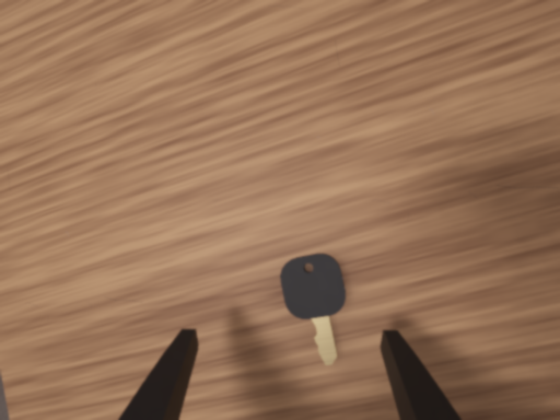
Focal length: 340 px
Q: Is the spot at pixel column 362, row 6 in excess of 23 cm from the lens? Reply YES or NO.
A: NO.
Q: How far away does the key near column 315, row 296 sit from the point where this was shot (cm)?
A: Roughly 14.1 cm.
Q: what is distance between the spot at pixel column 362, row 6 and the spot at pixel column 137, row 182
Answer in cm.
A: Roughly 13.1 cm.
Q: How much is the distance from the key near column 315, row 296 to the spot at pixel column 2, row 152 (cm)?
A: Roughly 18.4 cm.
